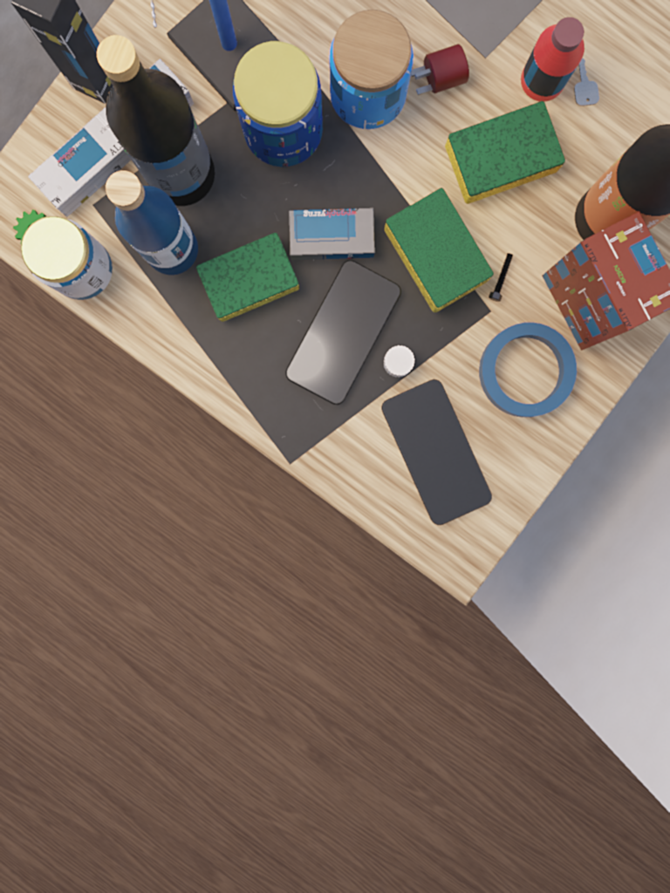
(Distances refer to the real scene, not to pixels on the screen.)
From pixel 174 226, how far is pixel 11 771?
116.8 cm

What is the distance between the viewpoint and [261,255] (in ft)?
3.221

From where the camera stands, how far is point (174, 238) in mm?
895

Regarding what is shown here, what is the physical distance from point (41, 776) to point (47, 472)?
0.547 m

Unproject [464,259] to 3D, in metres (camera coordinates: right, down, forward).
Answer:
(0.140, -0.203, 0.974)

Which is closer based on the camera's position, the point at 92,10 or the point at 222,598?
the point at 92,10

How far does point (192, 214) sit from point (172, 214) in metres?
0.151

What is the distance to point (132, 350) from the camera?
1.012 meters

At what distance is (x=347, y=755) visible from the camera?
5.297 ft

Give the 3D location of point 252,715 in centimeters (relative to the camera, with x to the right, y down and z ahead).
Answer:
(-14.8, 48.4, 161.5)

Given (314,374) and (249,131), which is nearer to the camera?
(249,131)

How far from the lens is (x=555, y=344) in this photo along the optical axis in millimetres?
988

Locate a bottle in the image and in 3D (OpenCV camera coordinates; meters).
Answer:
[152,224], at (-0.172, -0.209, 0.846)

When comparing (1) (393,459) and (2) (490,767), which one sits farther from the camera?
(2) (490,767)

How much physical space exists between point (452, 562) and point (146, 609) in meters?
0.784

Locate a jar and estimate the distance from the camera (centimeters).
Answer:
(66, 257), 90.8 centimeters

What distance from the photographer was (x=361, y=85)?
90.1cm

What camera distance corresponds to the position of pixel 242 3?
100.0cm

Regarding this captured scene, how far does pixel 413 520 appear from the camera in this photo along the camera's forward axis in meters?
1.011
